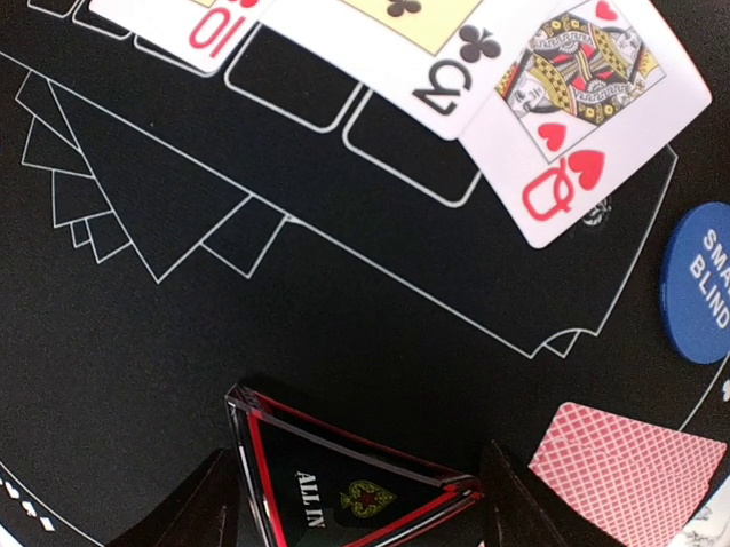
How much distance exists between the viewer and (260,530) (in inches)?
3.54

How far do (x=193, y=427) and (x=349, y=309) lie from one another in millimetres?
55

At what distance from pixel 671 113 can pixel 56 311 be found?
7.65 inches

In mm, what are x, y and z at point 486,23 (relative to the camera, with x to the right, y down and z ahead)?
(32, -65, 85)

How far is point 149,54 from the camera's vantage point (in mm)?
88

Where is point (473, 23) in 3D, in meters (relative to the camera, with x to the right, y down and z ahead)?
(0.028, -0.065, 0.086)

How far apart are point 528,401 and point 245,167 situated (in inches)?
3.65

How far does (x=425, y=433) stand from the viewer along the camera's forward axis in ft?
0.31

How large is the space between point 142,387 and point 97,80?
0.299 feet

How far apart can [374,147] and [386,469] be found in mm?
79

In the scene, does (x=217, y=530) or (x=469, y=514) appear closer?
(x=217, y=530)

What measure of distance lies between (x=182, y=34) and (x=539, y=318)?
121mm

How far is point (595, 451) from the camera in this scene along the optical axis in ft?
0.31

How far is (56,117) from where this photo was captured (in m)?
0.09

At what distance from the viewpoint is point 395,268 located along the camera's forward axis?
0.300 feet

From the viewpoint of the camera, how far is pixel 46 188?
0.09 metres

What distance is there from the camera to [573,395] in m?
0.09

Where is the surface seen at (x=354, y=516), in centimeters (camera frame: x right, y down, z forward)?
(-0.2, 6.3, 8.9)

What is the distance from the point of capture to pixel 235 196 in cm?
9.1
